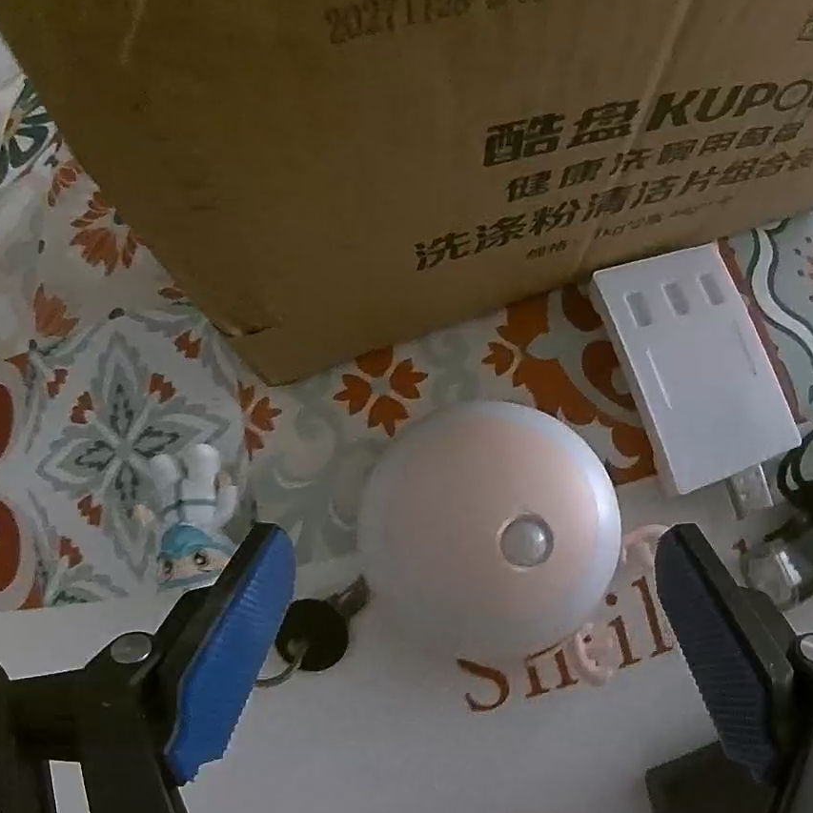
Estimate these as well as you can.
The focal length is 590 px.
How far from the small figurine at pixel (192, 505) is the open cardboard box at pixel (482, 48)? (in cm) 14.0 cm.
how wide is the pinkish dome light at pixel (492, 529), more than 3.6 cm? Yes.
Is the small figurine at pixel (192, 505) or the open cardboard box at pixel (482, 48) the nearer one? The open cardboard box.
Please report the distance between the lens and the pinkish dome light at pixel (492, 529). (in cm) 13.8 cm.
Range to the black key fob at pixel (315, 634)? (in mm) 156 mm.
